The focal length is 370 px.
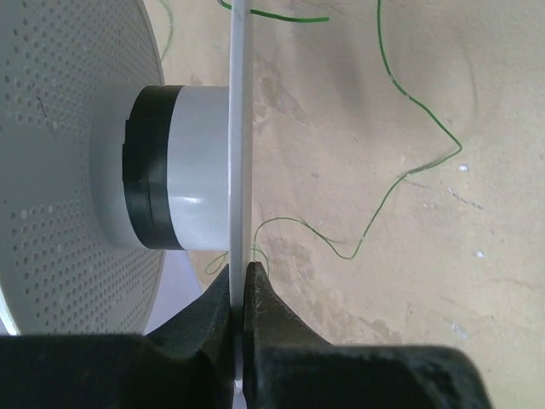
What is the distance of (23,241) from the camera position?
0.331ft

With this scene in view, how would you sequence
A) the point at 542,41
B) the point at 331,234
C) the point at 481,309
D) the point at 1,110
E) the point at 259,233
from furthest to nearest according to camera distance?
the point at 259,233, the point at 331,234, the point at 481,309, the point at 542,41, the point at 1,110

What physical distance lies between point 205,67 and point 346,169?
0.199 metres

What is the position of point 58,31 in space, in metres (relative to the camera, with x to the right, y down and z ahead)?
(-0.069, -0.056, 0.116)

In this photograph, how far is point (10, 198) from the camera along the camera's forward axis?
96 millimetres

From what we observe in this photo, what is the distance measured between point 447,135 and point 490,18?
7.6 cm

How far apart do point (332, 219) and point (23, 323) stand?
30.4 cm

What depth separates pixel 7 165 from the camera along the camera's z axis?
9.4cm

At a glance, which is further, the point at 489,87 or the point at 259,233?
the point at 259,233

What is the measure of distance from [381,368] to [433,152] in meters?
0.273

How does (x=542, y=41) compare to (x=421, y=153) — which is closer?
(x=542, y=41)

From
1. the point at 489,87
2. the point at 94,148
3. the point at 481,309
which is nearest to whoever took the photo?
the point at 94,148

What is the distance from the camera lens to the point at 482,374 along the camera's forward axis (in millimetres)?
329

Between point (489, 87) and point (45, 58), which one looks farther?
point (489, 87)

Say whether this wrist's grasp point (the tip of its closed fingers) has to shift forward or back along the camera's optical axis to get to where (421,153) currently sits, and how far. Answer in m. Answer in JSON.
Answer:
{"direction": "forward", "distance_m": 0.134}

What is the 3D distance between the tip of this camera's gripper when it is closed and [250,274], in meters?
0.022

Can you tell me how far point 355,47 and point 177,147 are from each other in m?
0.201

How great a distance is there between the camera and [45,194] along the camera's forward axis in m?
0.110

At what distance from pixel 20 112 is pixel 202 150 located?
0.058 meters

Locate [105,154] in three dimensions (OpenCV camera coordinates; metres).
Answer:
(-0.064, -0.019, 0.139)

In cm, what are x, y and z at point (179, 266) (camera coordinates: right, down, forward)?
(-17.5, 11.6, 68.1)

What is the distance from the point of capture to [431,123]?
267 mm

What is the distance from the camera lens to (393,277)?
0.352 meters

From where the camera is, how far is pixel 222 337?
3.10 inches

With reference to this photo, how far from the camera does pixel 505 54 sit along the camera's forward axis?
0.221 meters

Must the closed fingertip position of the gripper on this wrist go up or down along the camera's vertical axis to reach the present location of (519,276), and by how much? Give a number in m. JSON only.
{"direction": "down", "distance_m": 0.027}

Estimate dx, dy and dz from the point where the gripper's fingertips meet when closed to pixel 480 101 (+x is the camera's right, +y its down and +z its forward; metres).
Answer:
(0.147, -0.093, 0.093)
